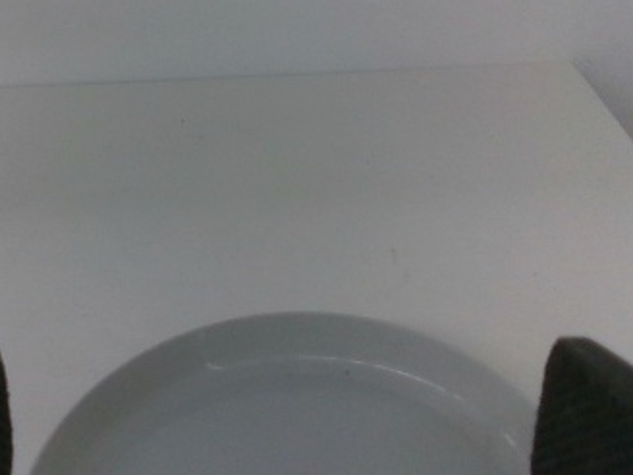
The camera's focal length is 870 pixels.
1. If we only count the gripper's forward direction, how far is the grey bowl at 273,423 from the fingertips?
about 7.3 inches
